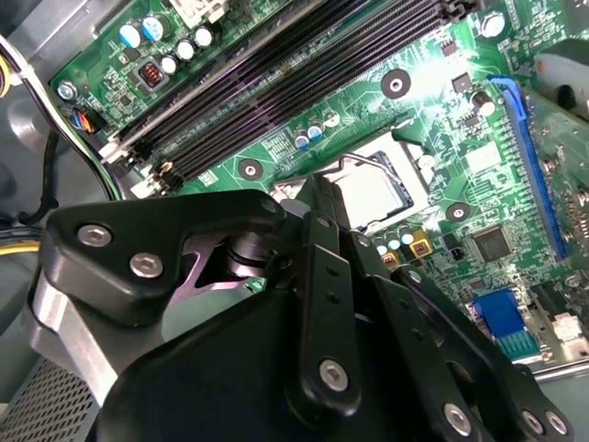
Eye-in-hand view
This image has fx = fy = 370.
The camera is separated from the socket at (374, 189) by 17.4 centimeters.
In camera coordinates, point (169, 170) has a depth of 17.2 centimeters.
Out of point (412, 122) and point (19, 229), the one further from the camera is point (19, 229).
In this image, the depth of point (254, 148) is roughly 17.1 centimeters.
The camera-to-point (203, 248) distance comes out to 9.7 centimeters.
